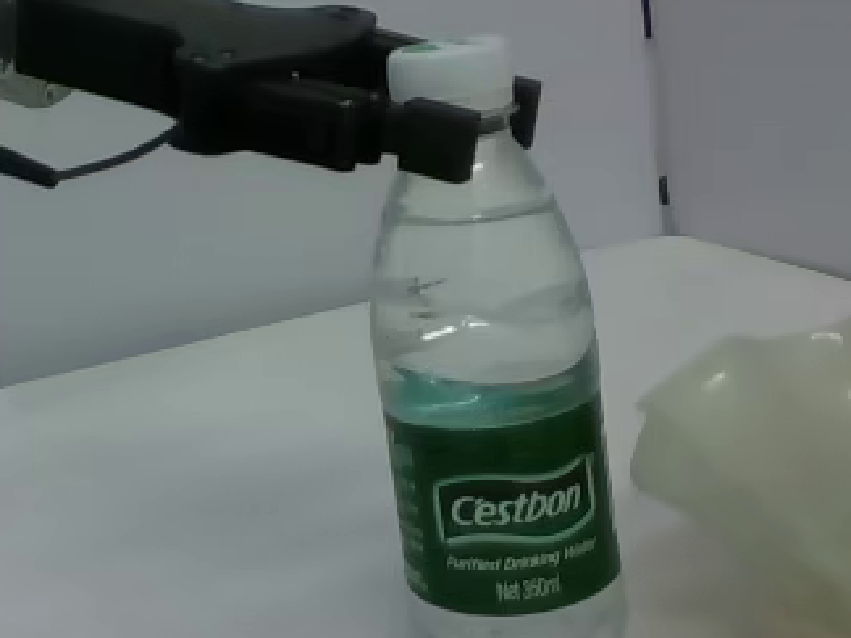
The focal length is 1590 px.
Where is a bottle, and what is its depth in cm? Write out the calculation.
Location: (484, 329)
Edges: (382, 393), (598, 369)
Apparent size = √((598 - 382)² + (393 - 369)²) = 217 px
Actual size ≈ 5.8 cm
Distance = focal length × actual size / apparent size = 1590 × 5.8 / 217 = 42.5 cm
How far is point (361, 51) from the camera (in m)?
0.423
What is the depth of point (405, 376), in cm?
42.3
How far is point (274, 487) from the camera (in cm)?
65.0
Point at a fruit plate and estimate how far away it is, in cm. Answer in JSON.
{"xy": [770, 439], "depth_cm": 52.6}
